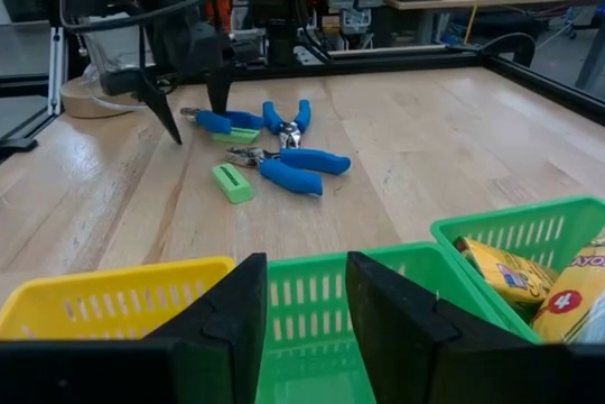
1. How far in the gripper's pointing direction does the eraser located at <232, 183> lie beyond the fingertips?
~233 mm
2. Where does the yellow bin located at <108, 304> sit relative to the end effector, in its frame, along all three axes?
left by 96 mm, down by 61 mm and forward by 65 mm
3. Along the gripper's forward direction, how far do the fingertips have left to the green bin located at <541, 230>?
~104 mm
4. right shift needed to reach the green bin located at <541, 230>? True or false?
true
